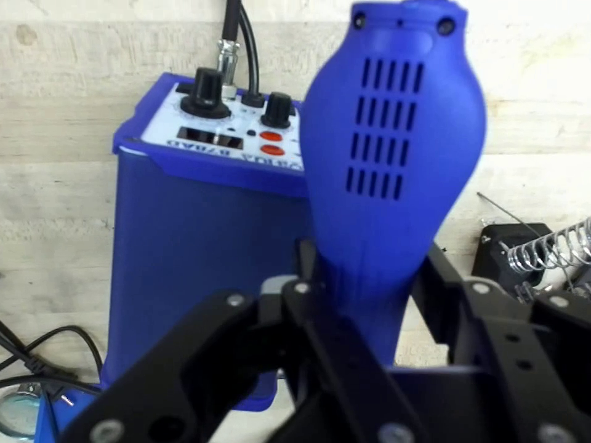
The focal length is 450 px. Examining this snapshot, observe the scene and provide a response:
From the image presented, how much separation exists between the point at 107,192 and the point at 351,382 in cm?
29.8

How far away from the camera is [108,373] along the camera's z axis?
0.786 feet

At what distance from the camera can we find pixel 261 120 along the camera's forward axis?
25.2cm

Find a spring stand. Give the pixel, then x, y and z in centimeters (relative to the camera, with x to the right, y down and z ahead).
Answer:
[564,243], at (18.9, 1.5, 32.3)

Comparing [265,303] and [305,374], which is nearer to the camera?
[305,374]

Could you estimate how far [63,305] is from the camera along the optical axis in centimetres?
38.1

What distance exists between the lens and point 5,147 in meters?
0.311

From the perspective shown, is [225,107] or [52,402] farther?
[52,402]

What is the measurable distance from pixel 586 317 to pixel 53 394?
16.89 inches

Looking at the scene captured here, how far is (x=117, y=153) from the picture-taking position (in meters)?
0.185

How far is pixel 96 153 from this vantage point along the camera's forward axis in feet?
1.048

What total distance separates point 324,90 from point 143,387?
9.1 cm

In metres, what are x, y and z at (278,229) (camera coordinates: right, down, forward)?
(-0.008, 0.004, 0.200)

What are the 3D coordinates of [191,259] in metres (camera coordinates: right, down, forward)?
(-0.048, 0.017, 0.205)

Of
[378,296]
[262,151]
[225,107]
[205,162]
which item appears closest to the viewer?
[378,296]

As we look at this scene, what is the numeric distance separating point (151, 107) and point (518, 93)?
0.838 ft

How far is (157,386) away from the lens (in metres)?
0.088

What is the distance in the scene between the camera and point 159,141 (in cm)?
19.2
